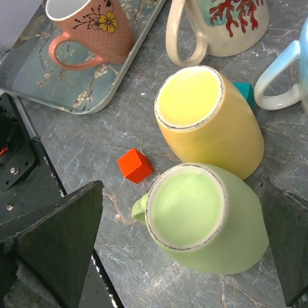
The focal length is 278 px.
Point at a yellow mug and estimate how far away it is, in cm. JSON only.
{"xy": [215, 128], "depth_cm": 19.8}
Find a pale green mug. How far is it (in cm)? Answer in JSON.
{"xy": [215, 231], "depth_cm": 16.1}
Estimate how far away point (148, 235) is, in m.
0.29
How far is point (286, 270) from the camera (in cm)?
11.1
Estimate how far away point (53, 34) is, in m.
0.51
